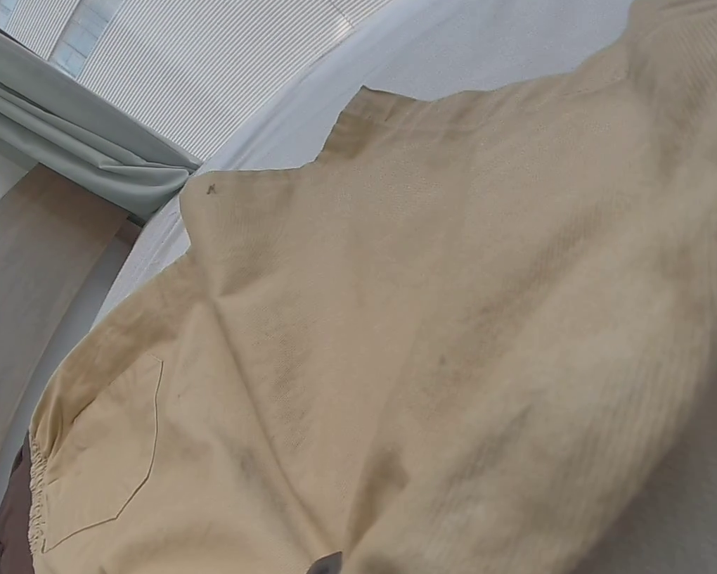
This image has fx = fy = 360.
distance camera to the point at 447,62: 25.5 centimeters
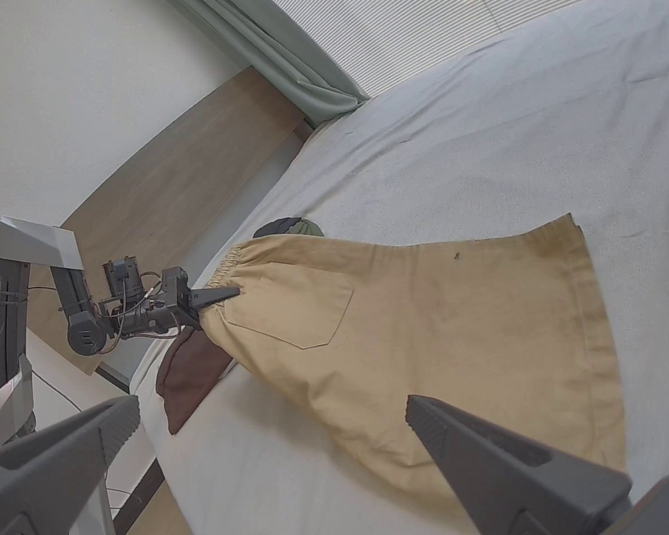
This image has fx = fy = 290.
distance camera to the point at 276,67: 112.9 centimeters
